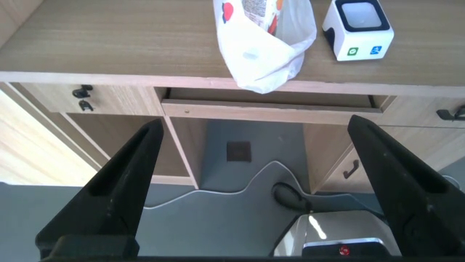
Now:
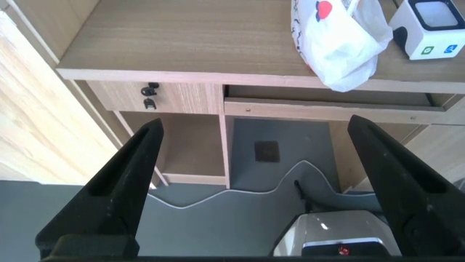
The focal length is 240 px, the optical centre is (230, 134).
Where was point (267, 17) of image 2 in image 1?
[205, 19]
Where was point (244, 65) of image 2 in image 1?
[170, 67]
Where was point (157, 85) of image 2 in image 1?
[90, 87]
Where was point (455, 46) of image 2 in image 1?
[380, 47]
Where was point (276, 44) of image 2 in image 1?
[207, 45]
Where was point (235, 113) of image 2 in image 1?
[176, 114]
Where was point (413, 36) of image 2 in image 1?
[338, 37]
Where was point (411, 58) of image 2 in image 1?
[338, 59]
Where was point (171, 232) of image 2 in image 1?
[138, 232]
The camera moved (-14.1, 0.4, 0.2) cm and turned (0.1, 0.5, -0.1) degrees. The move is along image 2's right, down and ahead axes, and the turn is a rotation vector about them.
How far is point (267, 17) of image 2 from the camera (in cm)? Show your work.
Same point in image 1: (205, 19)
Lens distortion: small
Without the rotation = (205, 19) rotated by (-0.1, -0.5, 0.1) degrees = (203, 19)
Parallax in x = 203 - 267 = -64 px
Pixels from centre = 203 - 230 = -27 px
Depth = (focal length * move right - pixels from centre * move ahead) / parallax = (240 * (-14.1) - (-27) * 0.2) / (-64) = (-3384 - (-5.4)) / (-64) = -3378.6 / (-64) = 52.8 cm
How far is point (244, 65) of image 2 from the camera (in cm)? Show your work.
Same point in image 1: (170, 67)
Lens distortion: small
Without the rotation = (170, 67) rotated by (-0.1, -0.5, 0.1) degrees = (168, 67)
Parallax in x = 168 - 244 = -76 px
Pixels from centre = 168 - 230 = -62 px
Depth = (focal length * move right - pixels from centre * move ahead) / parallax = (240 * (-14.1) - (-62) * 0.2) / (-76) = (-3384 - (-12.4)) / (-76) = -3371.6 / (-76) = 44.4 cm
